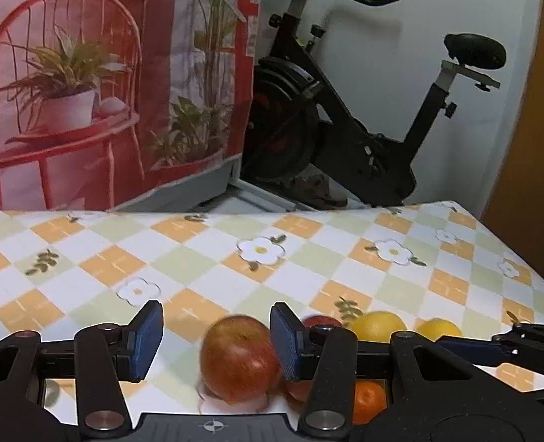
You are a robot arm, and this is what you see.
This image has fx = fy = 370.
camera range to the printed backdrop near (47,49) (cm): 60.1
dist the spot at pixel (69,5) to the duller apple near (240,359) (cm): 75.1
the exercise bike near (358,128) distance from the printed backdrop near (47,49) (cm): 83.8
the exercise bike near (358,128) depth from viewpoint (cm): 105.5
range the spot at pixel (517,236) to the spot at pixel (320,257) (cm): 65.6
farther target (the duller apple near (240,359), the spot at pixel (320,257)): spot at pixel (320,257)
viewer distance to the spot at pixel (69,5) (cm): 59.5
